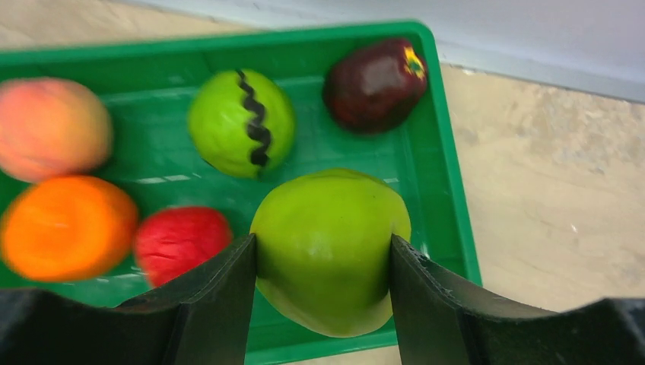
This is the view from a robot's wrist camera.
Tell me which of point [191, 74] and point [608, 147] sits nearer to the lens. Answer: point [191, 74]
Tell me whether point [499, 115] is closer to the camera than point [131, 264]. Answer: no
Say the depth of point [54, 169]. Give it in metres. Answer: 0.233
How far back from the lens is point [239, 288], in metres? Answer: 0.103
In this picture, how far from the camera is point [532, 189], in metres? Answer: 0.319
